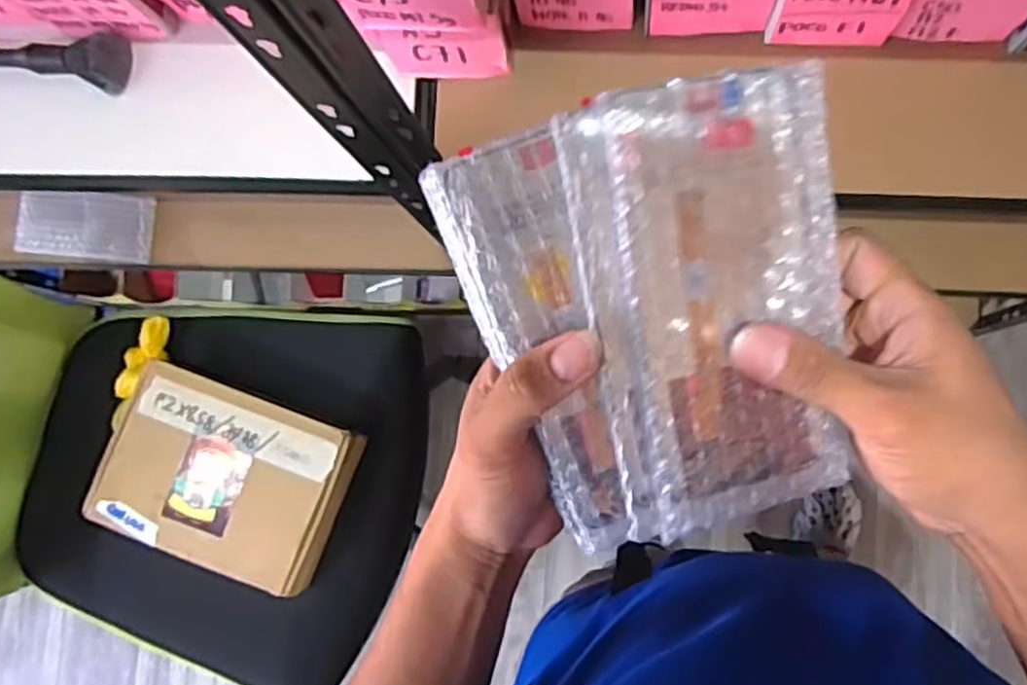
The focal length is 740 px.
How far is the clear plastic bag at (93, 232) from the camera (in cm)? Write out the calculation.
Edges: (15, 222), (154, 232)
Physical size ≈ 17.9 cm
Size in the image = sqrt((154 - 15)^2 + (232 - 222)^2) = 139 px
Depth = focal length * physical size / size in the image = 740 * 17.9 / 139 = 95.3 cm
